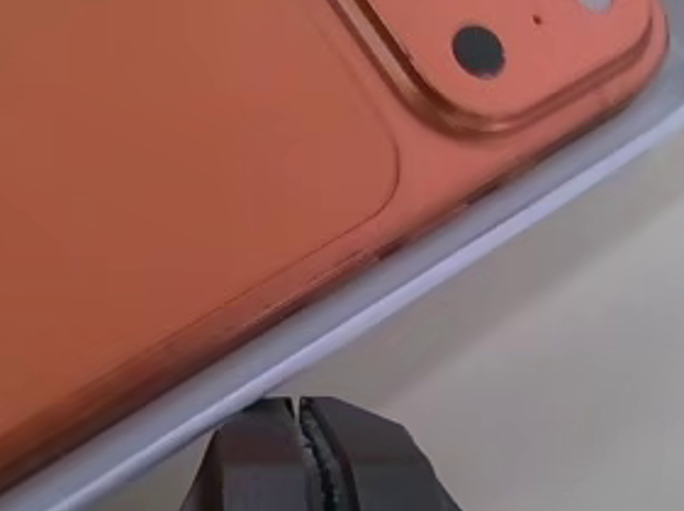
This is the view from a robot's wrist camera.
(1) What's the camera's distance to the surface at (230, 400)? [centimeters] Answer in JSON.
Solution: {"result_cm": 9.4}
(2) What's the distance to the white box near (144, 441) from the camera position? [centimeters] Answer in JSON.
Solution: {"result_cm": 9.0}
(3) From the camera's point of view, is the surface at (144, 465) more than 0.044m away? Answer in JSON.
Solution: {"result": true}
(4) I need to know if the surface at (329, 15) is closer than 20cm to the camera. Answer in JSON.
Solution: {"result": true}
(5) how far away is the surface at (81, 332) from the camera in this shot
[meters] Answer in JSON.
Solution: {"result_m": 0.090}
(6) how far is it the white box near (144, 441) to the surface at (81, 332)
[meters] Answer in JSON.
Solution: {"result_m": 0.012}
